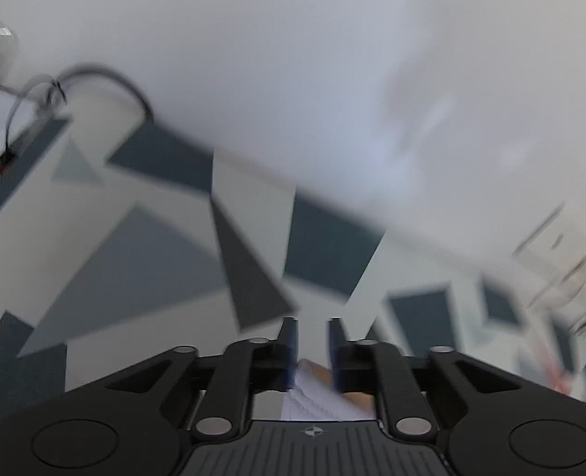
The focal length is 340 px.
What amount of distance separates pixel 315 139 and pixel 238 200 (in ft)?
0.319

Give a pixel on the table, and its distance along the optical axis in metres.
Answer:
[150, 255], 0.241 metres

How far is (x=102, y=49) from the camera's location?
276 mm

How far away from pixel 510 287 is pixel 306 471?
0.500 meters

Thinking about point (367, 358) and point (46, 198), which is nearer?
point (367, 358)

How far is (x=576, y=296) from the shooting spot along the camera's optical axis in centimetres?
42.7

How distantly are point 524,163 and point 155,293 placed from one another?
37.8 centimetres

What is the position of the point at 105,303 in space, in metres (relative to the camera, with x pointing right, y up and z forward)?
(-0.127, -0.043, 0.203)

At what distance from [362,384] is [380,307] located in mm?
219

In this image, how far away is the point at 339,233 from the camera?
13.68 inches

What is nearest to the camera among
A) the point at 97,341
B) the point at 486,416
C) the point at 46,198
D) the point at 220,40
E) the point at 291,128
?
the point at 486,416

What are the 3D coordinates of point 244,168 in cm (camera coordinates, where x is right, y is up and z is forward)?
(-5.1, 7.2, 34.9)

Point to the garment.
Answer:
(311, 395)

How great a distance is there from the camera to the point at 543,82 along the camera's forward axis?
24.2cm

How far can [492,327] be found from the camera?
1.179 feet

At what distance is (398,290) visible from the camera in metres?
0.330

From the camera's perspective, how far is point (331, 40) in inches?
10.29

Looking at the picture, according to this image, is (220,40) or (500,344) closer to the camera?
(220,40)

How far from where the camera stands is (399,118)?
0.989ft
